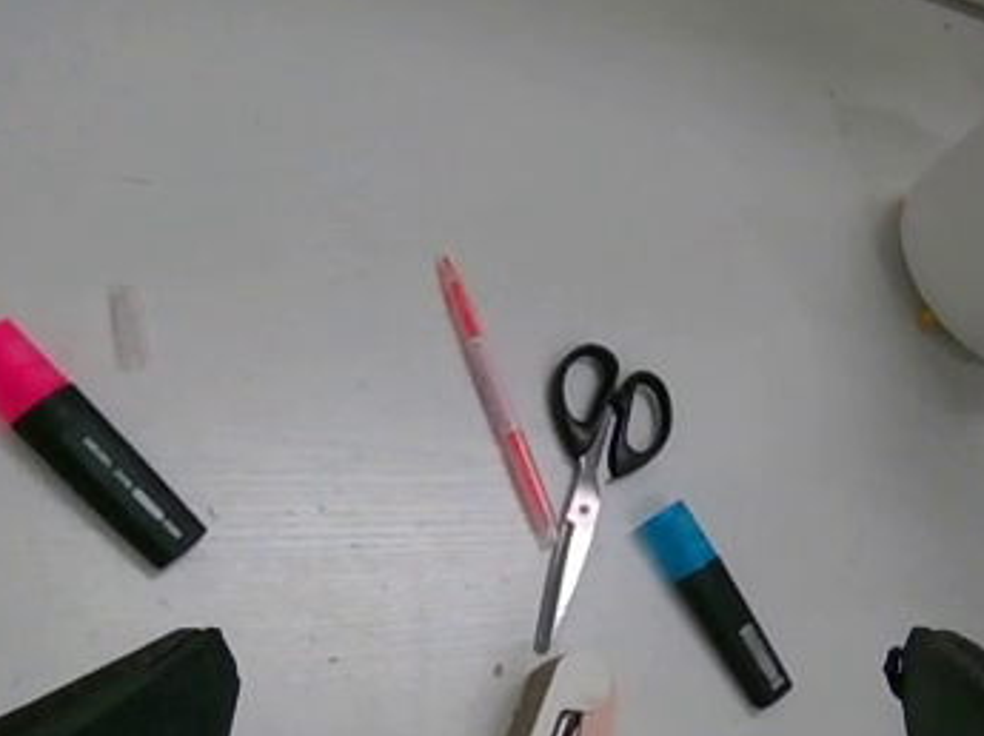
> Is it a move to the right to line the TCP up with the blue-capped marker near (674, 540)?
yes
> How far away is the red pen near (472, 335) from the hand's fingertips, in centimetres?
38.3
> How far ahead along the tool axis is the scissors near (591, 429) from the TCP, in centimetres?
28.8
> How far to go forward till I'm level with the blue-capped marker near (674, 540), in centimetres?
24.2
